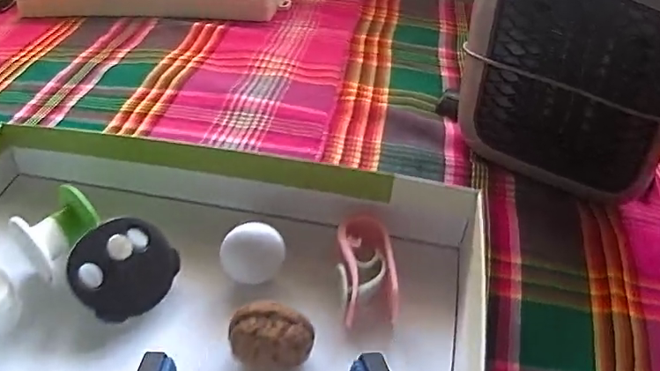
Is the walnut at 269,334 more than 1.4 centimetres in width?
yep

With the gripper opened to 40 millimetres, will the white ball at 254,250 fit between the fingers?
yep

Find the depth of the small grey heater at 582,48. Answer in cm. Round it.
20 centimetres

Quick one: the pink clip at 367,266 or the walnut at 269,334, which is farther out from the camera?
the pink clip

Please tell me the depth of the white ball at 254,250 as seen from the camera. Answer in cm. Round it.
21 centimetres

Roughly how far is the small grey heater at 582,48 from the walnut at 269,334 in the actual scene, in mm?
185 millimetres

